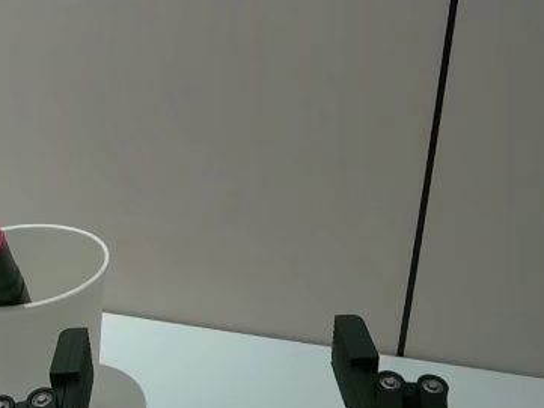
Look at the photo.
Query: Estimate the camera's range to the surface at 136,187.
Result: About 424 mm.
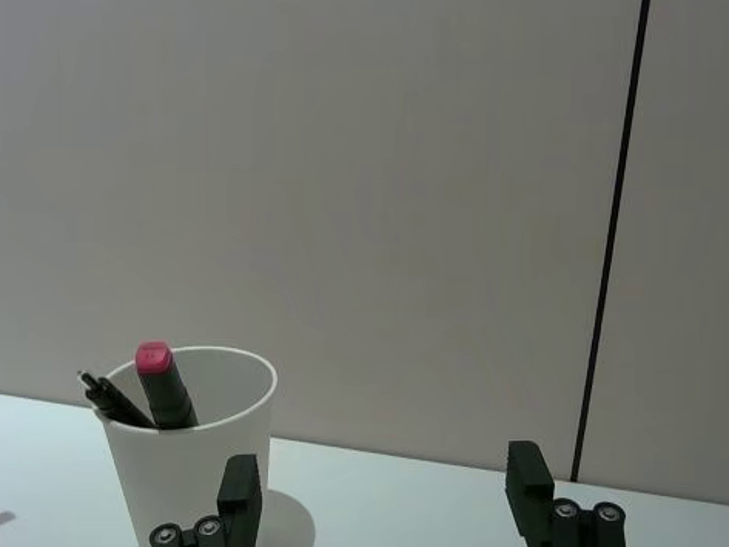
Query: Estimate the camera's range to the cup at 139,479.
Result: About 280 mm.
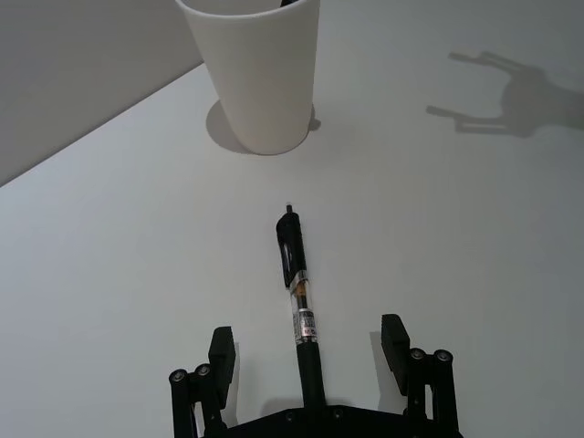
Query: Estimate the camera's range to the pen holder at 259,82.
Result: About 222 mm.
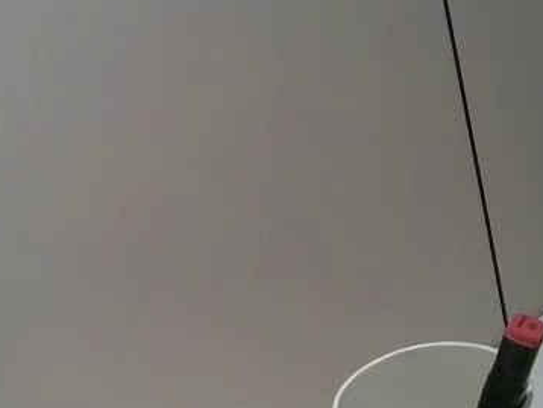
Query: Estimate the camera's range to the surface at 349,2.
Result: About 404 mm.
